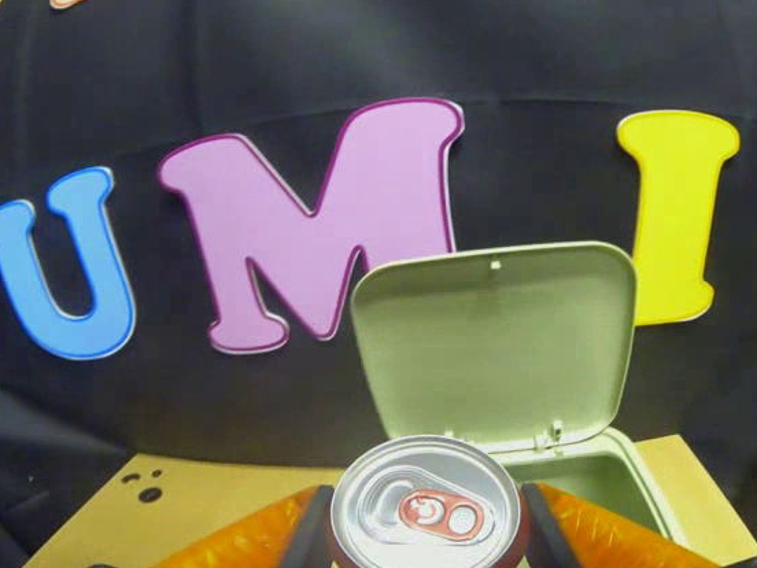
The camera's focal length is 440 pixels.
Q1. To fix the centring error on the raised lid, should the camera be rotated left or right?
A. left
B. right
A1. B

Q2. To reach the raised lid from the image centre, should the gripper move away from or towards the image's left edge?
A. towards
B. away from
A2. B

